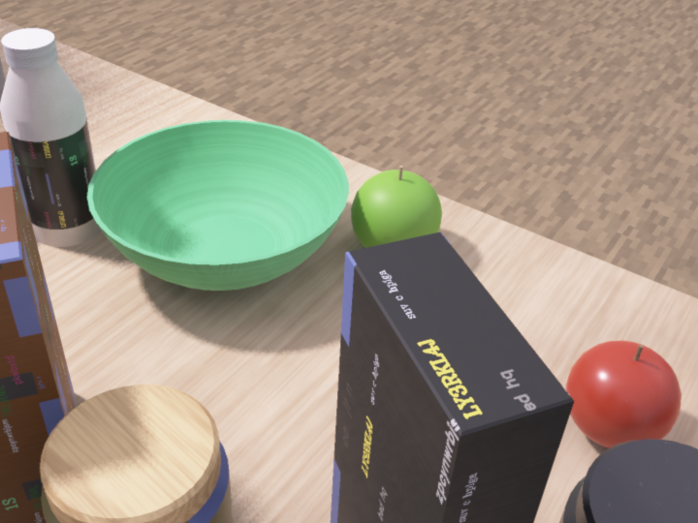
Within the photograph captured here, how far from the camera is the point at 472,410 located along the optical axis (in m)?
0.222

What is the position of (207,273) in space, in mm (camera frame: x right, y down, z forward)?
(-82, 7, 468)

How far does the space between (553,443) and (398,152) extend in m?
1.938

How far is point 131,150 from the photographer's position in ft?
1.829

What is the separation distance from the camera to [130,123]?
2.254ft

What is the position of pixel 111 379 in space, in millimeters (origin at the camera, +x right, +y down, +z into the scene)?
(-136, 68, 463)

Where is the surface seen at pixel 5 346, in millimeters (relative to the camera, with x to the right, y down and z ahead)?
(-129, 32, 303)

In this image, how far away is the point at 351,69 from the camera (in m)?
2.516

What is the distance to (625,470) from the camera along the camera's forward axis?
0.299 meters

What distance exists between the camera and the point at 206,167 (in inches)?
23.28

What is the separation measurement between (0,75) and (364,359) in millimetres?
541

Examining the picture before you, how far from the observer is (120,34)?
8.635 feet

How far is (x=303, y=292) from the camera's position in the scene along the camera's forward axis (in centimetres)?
53.0

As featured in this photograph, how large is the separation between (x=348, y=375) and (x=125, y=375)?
211 mm

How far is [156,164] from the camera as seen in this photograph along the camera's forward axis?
574 mm

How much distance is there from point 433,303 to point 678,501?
0.401ft

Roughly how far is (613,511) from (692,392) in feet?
0.726

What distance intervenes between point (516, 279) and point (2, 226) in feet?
1.154
